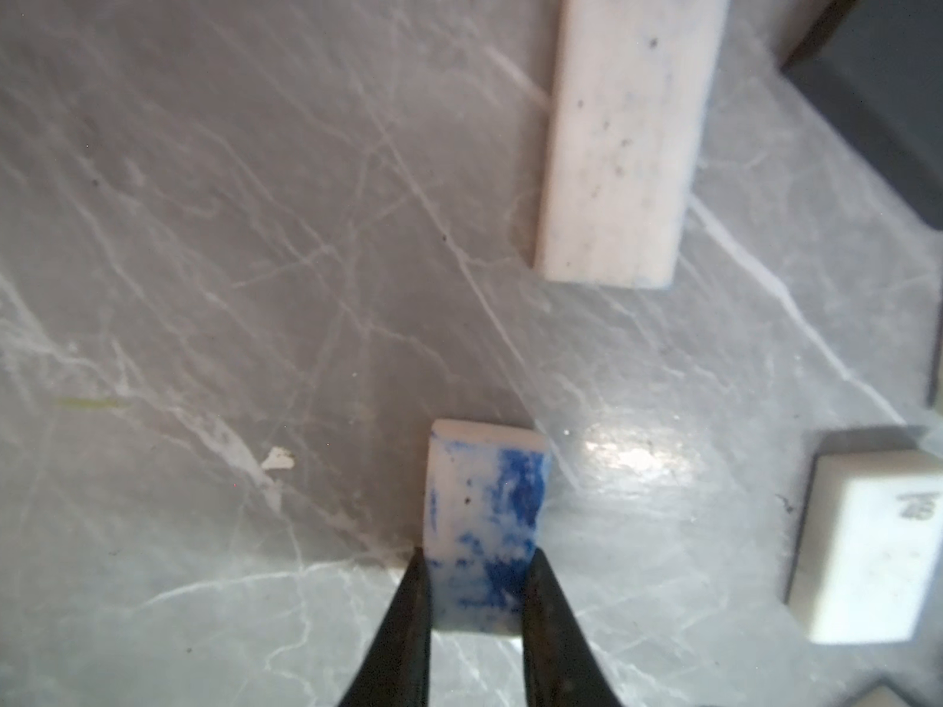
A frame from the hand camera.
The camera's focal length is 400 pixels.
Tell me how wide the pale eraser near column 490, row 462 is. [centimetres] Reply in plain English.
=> From the image, the width of the pale eraser near column 490, row 462 is estimated at 2.4 centimetres.
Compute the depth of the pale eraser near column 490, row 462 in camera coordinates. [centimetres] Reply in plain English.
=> The camera is separated from the pale eraser near column 490, row 462 by 8.1 centimetres.
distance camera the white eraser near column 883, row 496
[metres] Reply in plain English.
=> The range from the camera to the white eraser near column 883, row 496 is 0.084 metres.
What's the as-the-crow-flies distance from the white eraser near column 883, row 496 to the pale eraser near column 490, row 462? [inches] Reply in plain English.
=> As the crow flies, the white eraser near column 883, row 496 to the pale eraser near column 490, row 462 is 3.3 inches.
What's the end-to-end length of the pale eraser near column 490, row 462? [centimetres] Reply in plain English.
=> The estimated length of the pale eraser near column 490, row 462 is 4.4 centimetres.
